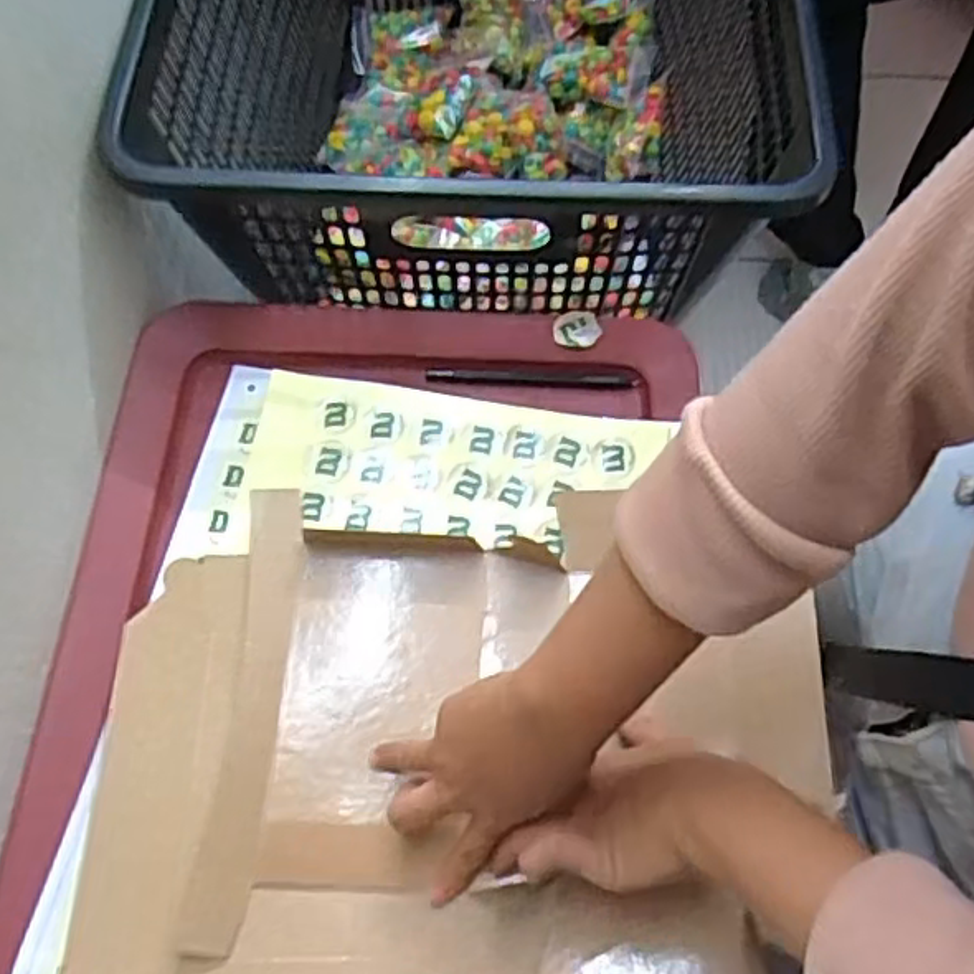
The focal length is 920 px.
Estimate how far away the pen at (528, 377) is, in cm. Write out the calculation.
Edge pixels: (422, 373), (634, 380)
Physical size parallel to the image plane ≈ 13.9 cm
Size in pixels = √((634 − 422)² + (380 − 373)²) = 212 px
Distance = focal length × physical size ÷ size in pixels = 920 × 13.9 ÷ 212 = 60.3 cm
